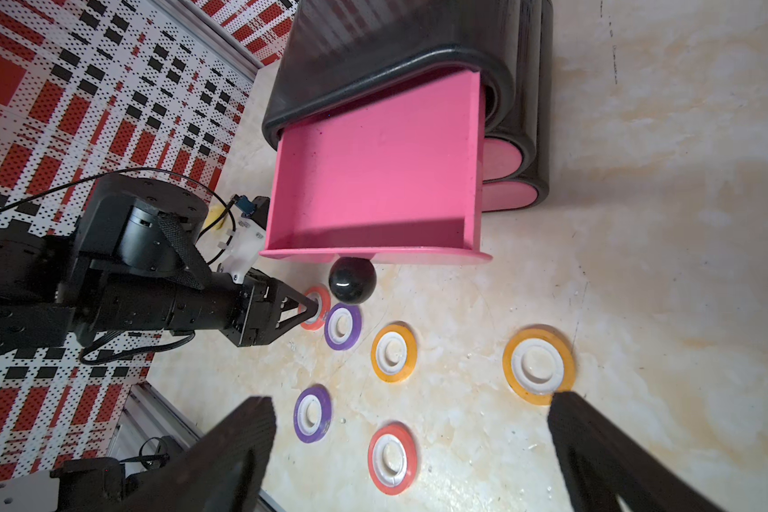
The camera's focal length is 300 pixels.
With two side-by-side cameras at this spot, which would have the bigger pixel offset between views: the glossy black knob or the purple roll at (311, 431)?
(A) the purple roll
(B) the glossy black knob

B

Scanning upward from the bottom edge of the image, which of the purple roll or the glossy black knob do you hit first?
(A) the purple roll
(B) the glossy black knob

A

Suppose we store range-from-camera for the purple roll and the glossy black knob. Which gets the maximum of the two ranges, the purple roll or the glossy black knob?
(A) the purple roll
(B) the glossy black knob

A

